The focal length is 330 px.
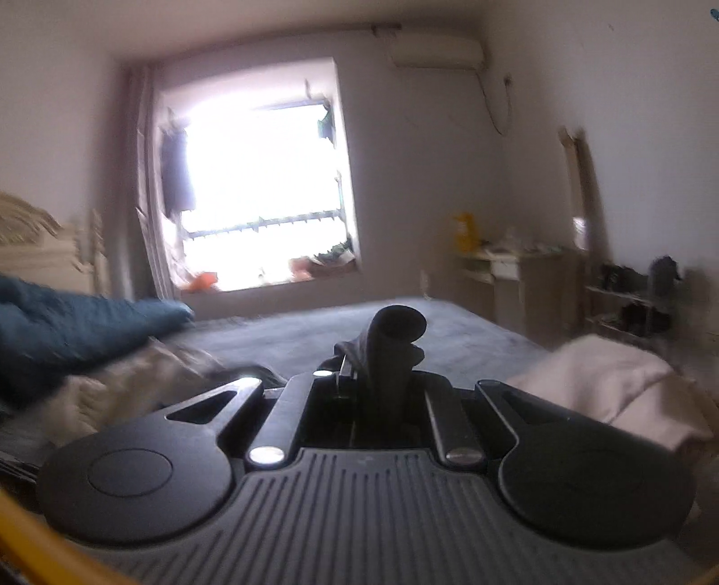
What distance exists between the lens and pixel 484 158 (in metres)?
2.369

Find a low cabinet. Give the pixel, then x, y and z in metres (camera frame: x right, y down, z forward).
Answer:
(517, 274), at (0.786, -0.054, 1.625)

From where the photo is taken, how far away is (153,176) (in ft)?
6.862

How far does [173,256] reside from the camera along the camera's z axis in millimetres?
2303

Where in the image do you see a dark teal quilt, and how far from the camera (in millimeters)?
(77, 328), 876 millimeters

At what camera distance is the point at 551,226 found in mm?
1906

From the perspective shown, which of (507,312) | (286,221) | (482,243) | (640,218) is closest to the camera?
(640,218)

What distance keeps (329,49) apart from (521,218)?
203.6 cm

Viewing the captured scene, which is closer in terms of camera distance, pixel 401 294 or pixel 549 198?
pixel 549 198

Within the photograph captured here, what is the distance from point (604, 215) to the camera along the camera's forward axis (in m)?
1.420

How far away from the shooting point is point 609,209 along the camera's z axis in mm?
1377

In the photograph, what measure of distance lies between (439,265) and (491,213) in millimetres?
568

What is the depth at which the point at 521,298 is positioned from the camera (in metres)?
1.627

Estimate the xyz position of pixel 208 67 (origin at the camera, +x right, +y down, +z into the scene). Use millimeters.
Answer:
(-1327, -1837, 2191)

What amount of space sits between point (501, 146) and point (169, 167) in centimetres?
268.3

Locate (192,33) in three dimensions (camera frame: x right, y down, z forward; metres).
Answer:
(-1.373, -1.987, 1.841)

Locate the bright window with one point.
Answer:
(261, 197)

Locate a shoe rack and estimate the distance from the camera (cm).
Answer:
[629, 297], 108.8 cm

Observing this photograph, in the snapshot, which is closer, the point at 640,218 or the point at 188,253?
the point at 640,218

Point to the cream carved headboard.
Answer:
(40,252)

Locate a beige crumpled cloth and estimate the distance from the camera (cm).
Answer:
(135,383), 53.5 cm

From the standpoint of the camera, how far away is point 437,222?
2.369 meters

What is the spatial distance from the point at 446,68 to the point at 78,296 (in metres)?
2.912
